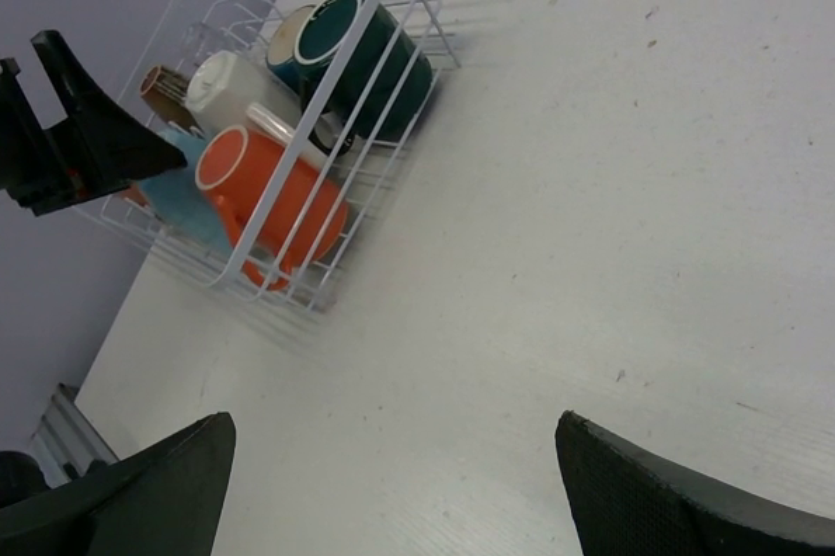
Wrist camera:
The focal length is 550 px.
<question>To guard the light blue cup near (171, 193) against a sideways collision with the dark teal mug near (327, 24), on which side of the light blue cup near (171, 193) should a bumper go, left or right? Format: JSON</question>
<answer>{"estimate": "right"}</answer>
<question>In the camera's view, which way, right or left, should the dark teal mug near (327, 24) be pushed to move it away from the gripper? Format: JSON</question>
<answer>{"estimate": "left"}</answer>
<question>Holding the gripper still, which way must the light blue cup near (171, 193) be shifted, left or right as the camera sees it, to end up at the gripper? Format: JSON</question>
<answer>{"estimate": "right"}</answer>
